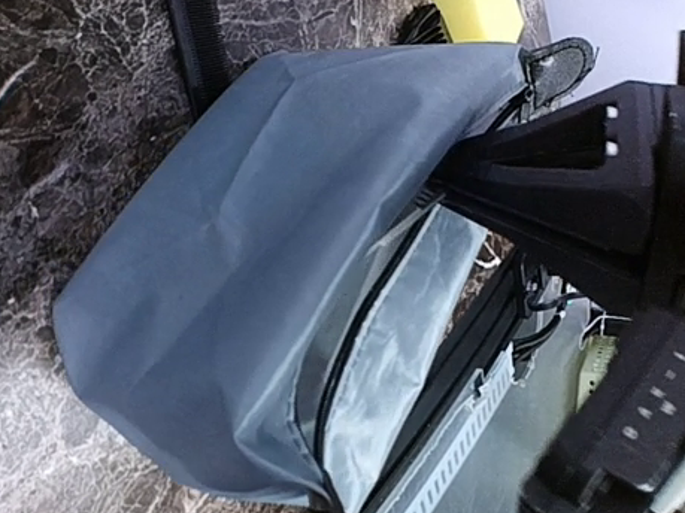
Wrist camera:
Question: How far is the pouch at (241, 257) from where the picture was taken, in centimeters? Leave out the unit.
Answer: 11.0

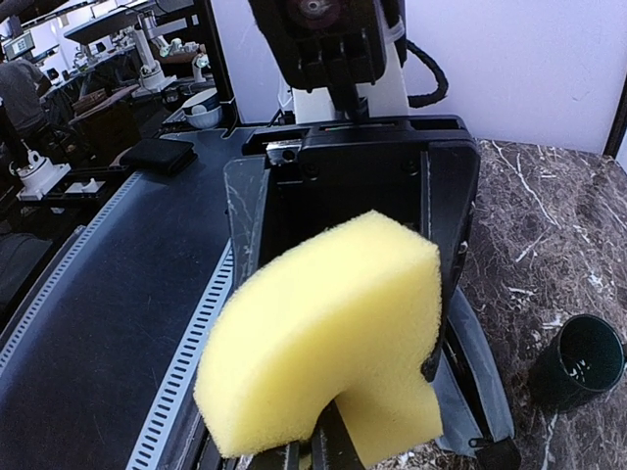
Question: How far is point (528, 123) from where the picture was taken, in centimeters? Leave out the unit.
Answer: 66.1

